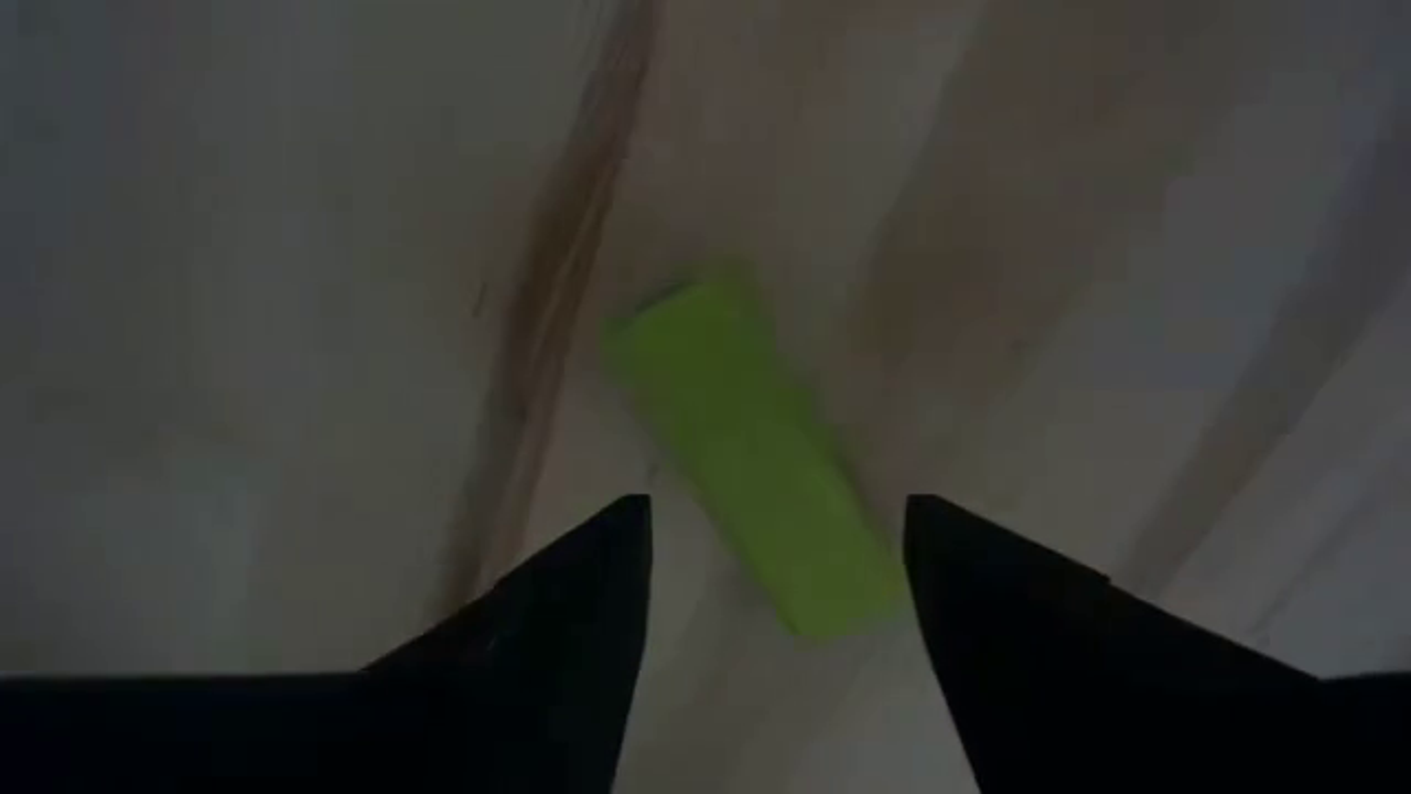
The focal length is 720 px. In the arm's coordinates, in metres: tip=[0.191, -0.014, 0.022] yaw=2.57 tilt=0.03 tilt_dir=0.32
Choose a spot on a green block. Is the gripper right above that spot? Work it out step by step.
Green block: at (752, 455)
Going straight down, the gripper lands at: (772, 453)
Offset right in the image ≈ -0.004 m
Offset up in the image ≈ -0.001 m
Image right, in the arm's axes = (cos(yaw), sin(yaw)) = (cos(2.57), sin(2.57)) = (-0.841, 0.541)
Image up, in the arm's axes = (-sin(yaw), cos(yaw)) = (-0.541, -0.841)
Move = offset right × image right + offset up × image up = -0.004 × (-0.841, 0.541) + (-0.001) × (-0.541, -0.841) = (0.004, -0.001) m
New position = tip + move = (0.191, -0.014) + (0.004, -0.001) = (0.195, -0.015) m
Length of the move = √(0.004² + (-0.001)²) = 0.004 m
Lined up (within 0.02 m)? 0.004 < 0.02, so yes
